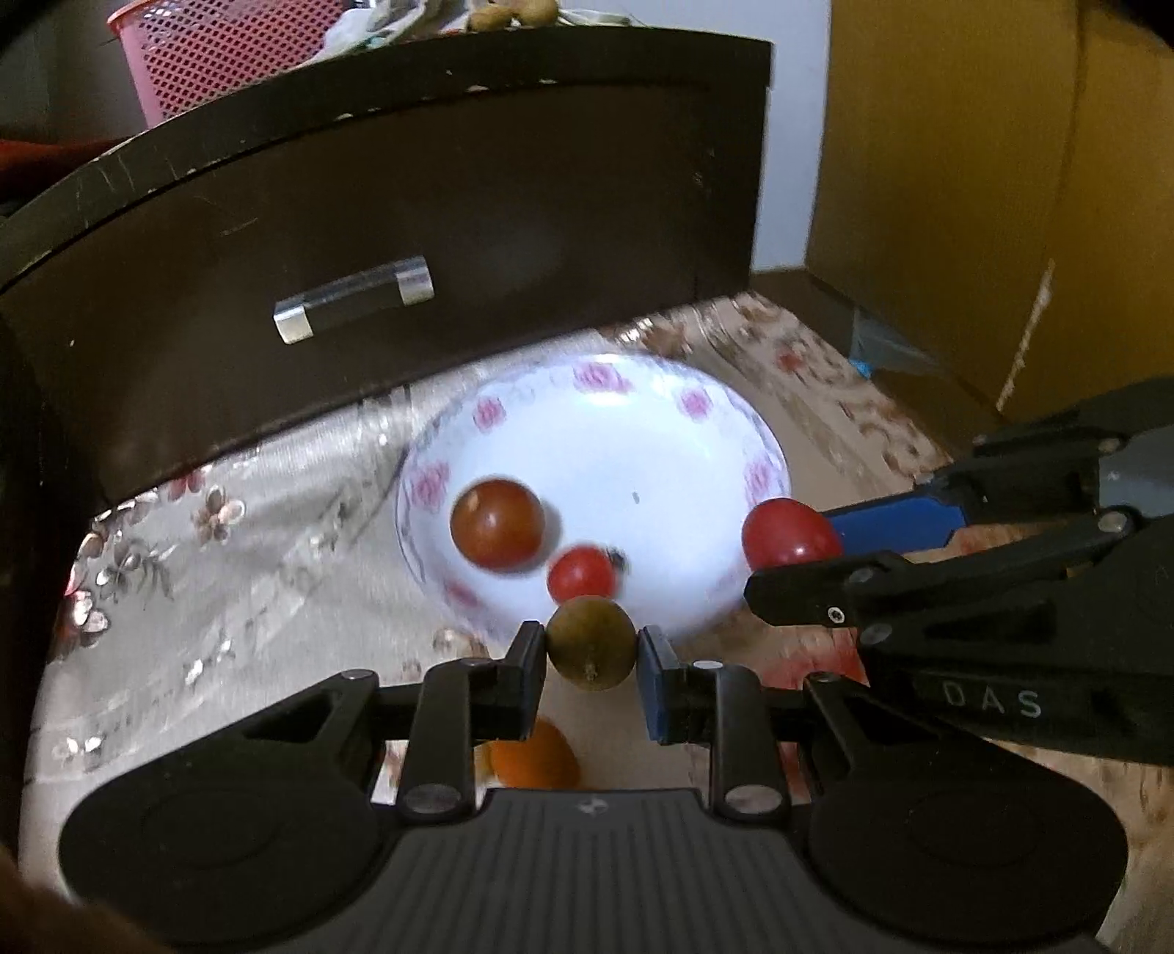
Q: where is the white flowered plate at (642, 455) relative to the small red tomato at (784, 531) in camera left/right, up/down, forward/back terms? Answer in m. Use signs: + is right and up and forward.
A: (-0.033, +0.035, +0.121)
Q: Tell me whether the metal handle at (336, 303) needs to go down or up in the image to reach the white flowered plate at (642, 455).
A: down
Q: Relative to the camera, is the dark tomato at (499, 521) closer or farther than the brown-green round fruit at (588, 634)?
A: farther
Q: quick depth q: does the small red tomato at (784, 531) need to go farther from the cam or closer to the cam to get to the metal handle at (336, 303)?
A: farther
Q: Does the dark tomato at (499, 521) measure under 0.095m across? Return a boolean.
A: True
